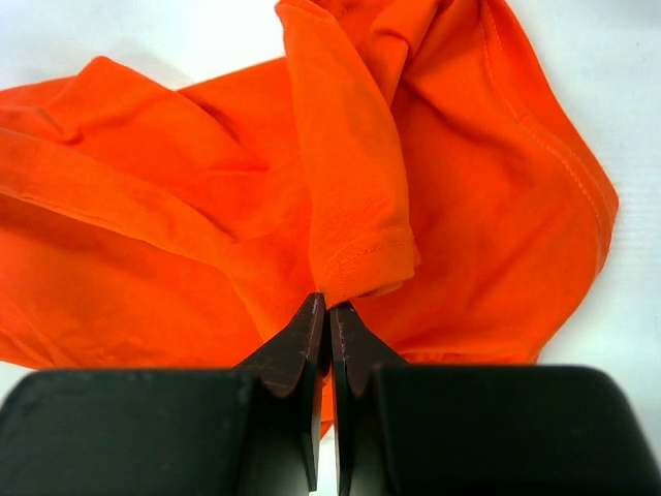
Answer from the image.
Is distance camera to the point at (202, 243) smaller than 60cm?
A. No
B. Yes
Answer: B. Yes
Compute the depth of the point at (630, 85) in camera coordinates.
A. 48.2cm
B. 4.7cm
C. 10.3cm
D. 22.3cm
Answer: D. 22.3cm
Let me know the depth of the point at (172, 79).
A. 21.1cm
B. 30.0cm
Answer: B. 30.0cm
what is distance of the point at (268, 271) to the camera
A. 25.6cm
B. 71.4cm
C. 42.7cm
Answer: A. 25.6cm
Give me the range from the camera to the point at (305, 331).
A. 15.0cm
B. 10.3cm
Answer: B. 10.3cm
Estimate how far from the lens the point at (272, 175) is.
A. 11.5cm
B. 27.1cm
C. 17.7cm
Answer: B. 27.1cm
Along the viewing direction, how far away is the point at (224, 268)?
A. 15.4cm
B. 26.7cm
Answer: B. 26.7cm
distance from the point at (272, 175) to the point at (172, 79)?
A. 11.3cm
B. 6.1cm
Answer: A. 11.3cm
